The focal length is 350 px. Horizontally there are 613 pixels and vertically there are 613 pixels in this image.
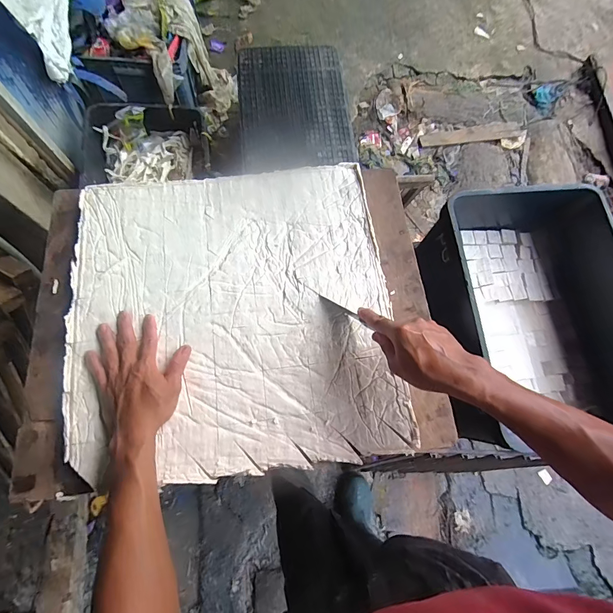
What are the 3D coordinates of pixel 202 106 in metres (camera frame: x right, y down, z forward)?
(-0.497, -0.957, 1.676)

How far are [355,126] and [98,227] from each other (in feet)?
5.089

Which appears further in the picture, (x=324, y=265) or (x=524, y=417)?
(x=324, y=265)

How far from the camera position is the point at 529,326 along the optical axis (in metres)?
1.039

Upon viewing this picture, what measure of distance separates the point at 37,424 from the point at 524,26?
282.0cm

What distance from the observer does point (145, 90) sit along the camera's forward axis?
141.8cm

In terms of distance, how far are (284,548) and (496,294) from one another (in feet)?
2.906

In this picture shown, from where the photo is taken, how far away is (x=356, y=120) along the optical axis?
179.5cm

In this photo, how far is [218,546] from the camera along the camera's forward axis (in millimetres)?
1202

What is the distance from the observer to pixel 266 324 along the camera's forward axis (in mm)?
535

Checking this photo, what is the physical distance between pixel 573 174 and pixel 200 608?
7.925 ft

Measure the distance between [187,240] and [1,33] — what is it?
3.431 feet

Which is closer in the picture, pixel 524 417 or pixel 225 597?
pixel 524 417

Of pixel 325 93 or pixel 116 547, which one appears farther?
pixel 325 93

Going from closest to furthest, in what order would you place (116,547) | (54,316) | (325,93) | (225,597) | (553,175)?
(116,547) → (54,316) → (225,597) → (325,93) → (553,175)

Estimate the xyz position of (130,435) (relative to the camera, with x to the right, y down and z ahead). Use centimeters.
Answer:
(-21.6, 15.8, 42.8)

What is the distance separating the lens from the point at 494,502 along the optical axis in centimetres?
128.4

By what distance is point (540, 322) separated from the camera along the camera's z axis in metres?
1.050

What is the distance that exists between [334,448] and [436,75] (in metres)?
2.160

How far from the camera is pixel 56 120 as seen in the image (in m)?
1.294

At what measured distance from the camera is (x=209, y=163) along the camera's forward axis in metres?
1.243

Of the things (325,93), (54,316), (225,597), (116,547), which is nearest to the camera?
(116,547)

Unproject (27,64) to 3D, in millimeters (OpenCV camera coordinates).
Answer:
(-891, -773, 1117)
